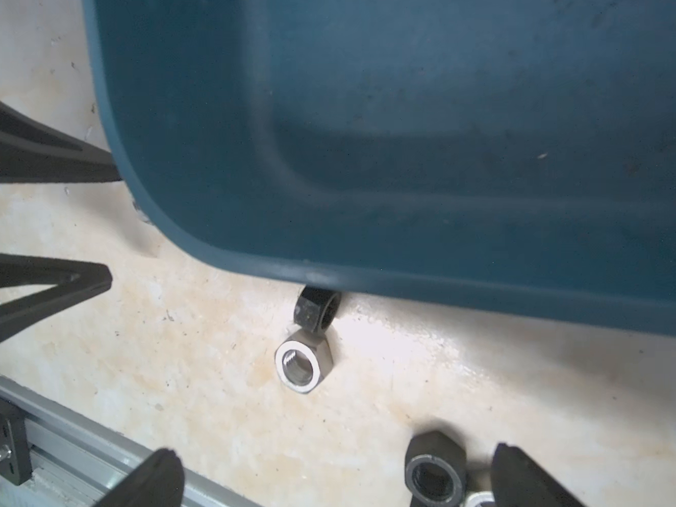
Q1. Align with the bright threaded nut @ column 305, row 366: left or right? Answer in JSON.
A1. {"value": "left"}

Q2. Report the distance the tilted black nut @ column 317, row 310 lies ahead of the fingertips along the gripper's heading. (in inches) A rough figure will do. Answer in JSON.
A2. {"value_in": 2}

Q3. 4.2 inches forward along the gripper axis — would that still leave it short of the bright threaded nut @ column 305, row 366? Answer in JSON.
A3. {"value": false}

